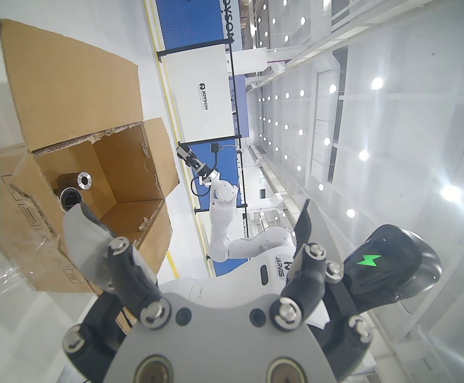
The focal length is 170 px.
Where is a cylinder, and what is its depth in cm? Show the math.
Position in the image: (81, 180)
Edges: (57, 181), (91, 180)
Apparent span = sqrt((91 - 57)^2 + (181 - 180)^2) = 34 px
True span: about 6.4 cm
Distance from the camera = focal length * true span / apparent span = 170 * 6.4 / 34 = 32.0 cm
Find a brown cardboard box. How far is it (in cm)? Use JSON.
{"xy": [76, 95], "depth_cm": 21.3}
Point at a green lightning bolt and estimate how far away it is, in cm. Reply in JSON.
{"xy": [368, 261], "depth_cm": 44.8}
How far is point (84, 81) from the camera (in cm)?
22.3
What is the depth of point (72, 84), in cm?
20.4
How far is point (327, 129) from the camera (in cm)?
566.6
